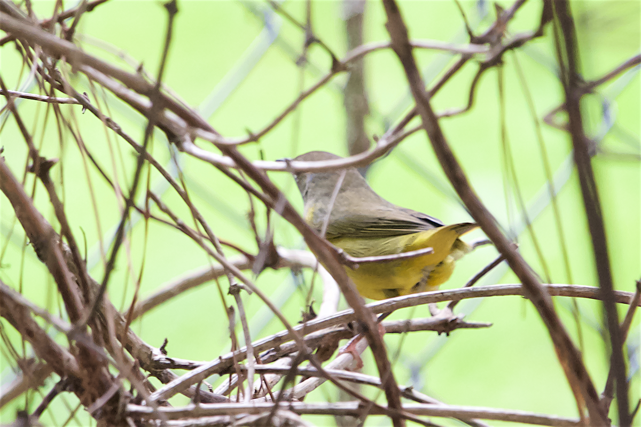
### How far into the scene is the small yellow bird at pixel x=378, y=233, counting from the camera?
Approximately 0.447 meters.

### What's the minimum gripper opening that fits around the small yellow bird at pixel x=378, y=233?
My estimate is 0.044 meters.

